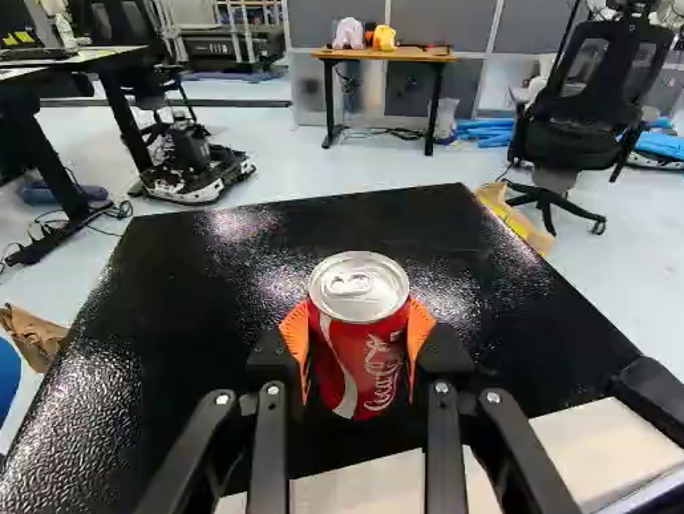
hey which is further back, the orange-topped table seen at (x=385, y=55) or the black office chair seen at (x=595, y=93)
orange-topped table
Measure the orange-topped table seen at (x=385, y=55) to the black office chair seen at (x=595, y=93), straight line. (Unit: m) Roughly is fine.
1.3
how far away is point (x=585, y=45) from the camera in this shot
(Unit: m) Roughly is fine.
1.3
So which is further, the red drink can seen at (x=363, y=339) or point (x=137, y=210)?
point (x=137, y=210)
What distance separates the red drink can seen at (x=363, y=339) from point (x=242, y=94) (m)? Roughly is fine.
4.7
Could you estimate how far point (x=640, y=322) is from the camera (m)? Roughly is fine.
1.3
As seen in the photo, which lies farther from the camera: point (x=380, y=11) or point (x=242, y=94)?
point (x=242, y=94)
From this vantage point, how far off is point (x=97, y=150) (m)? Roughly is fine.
2.8
